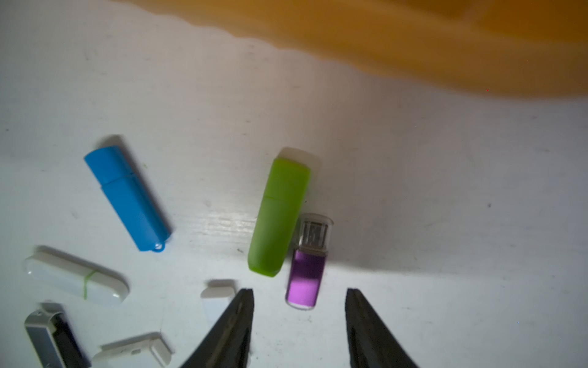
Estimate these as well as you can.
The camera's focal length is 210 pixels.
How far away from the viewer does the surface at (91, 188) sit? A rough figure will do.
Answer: 111 mm
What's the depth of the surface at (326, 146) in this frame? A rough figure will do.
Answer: 94 mm
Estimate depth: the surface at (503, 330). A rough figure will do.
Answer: 117 mm
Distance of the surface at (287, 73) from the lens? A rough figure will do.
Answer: 87 mm
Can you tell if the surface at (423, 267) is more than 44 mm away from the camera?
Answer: yes
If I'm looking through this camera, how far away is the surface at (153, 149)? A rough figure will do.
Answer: 103 mm
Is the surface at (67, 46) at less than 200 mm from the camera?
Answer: yes
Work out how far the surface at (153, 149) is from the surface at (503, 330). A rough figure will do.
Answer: 212 mm
